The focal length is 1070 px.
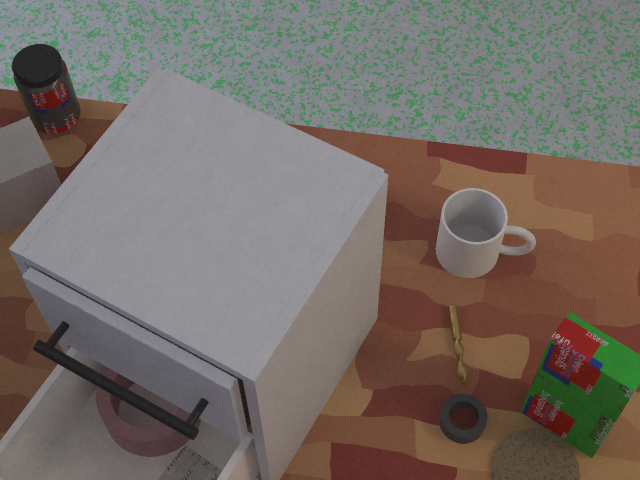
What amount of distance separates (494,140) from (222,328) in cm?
162.6

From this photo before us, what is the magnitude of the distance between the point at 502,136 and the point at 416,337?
4.269 ft

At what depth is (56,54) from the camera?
1.27 metres

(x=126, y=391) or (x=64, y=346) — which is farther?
(x=64, y=346)

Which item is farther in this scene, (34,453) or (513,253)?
(513,253)

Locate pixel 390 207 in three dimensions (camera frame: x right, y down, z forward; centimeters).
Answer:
(8.4, -3.9, 128.1)

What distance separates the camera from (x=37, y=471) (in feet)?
3.63

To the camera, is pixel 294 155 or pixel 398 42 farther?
pixel 398 42

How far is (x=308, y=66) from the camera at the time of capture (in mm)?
2520

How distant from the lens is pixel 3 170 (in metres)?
1.21

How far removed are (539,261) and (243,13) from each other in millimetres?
1546

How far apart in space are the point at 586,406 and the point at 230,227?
0.40 meters

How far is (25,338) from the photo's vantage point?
3.935 feet

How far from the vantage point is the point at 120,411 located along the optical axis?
3.735 feet

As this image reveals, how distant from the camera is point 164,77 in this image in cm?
101.2

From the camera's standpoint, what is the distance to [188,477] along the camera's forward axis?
1.10 m

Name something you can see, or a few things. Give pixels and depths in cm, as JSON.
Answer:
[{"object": "mug", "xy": [476, 225], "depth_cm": 126.1}]

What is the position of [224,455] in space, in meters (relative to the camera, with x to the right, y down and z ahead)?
(-0.099, 0.224, 1.113)
